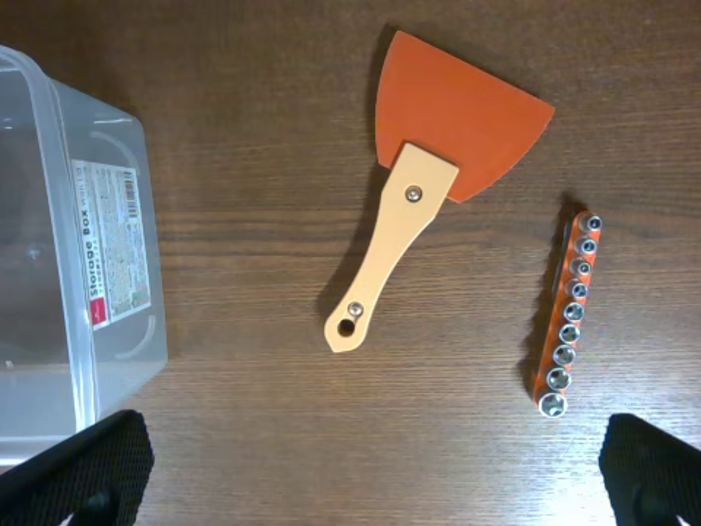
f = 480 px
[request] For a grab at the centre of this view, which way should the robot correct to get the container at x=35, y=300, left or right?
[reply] left
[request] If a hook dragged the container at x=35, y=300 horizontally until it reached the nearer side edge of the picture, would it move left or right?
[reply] left
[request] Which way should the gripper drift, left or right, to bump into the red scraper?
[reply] right
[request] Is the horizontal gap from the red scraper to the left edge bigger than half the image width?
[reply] yes
